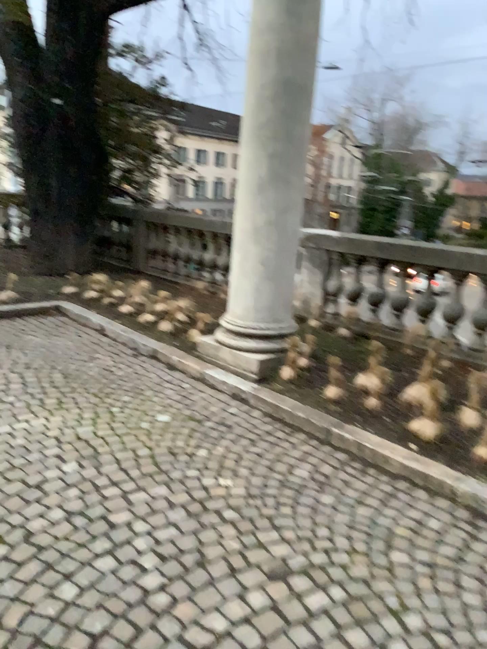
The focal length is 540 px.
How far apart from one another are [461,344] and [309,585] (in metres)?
3.02

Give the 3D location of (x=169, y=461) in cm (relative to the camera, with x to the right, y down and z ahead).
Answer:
(-40, 79, 293)

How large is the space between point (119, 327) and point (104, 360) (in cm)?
56

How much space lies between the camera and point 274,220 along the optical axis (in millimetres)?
3957

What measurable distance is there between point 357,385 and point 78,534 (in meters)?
2.09

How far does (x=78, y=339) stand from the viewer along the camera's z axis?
469 cm

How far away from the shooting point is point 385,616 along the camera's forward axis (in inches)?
76.9

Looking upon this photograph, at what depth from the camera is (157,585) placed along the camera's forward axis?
202 cm

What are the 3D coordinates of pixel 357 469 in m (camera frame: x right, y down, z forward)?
(0.66, 0.87, 3.07)

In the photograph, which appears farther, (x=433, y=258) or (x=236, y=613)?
(x=433, y=258)

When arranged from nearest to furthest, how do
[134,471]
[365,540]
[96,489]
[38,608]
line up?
1. [38,608]
2. [365,540]
3. [96,489]
4. [134,471]

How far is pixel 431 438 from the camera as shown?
328cm

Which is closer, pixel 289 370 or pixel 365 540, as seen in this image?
pixel 365 540

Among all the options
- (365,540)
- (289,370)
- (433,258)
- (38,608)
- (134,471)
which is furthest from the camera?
(433,258)

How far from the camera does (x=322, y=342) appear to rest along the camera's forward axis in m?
4.57

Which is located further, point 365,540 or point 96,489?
point 96,489

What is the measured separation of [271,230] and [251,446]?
162 cm

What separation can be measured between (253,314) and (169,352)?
30.0 inches

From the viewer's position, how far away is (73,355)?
14.4 feet

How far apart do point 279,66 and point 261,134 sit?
479mm

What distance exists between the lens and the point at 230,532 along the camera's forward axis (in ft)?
7.80

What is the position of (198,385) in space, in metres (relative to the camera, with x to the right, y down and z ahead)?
(-0.34, 0.52, 4.12)

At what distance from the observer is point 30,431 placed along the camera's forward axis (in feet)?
10.2
